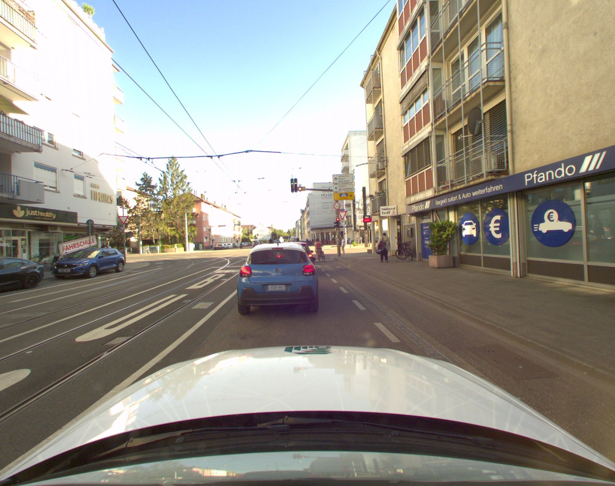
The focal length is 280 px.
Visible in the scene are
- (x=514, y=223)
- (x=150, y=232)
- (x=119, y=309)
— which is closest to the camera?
(x=119, y=309)

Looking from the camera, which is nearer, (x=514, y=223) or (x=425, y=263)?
(x=514, y=223)

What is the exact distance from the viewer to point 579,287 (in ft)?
21.2

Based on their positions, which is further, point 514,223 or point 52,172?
point 52,172

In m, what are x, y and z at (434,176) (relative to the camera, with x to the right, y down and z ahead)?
(5.23, -2.69, 11.70)

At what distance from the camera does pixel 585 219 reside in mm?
6401

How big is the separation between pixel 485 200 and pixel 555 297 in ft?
20.2

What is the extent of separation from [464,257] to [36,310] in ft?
44.2

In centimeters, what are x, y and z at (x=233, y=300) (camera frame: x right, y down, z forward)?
(-193, 147, 744)

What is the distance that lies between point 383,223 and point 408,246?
6056 mm

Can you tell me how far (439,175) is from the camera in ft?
37.3

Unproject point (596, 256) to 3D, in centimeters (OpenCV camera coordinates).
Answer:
(635, 30, 632)

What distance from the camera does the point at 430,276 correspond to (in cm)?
932

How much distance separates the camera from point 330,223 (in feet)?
244

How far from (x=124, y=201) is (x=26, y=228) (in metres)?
47.6

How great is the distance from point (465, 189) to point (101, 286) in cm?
1399

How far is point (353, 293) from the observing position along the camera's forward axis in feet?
26.5

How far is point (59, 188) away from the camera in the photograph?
18154 millimetres

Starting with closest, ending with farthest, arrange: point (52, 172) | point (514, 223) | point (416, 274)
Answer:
point (514, 223) → point (416, 274) → point (52, 172)

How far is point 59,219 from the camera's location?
18.0 m

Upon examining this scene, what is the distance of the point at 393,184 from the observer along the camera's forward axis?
18.0 meters

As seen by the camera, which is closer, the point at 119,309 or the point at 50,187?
the point at 119,309

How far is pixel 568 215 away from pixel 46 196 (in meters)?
24.5
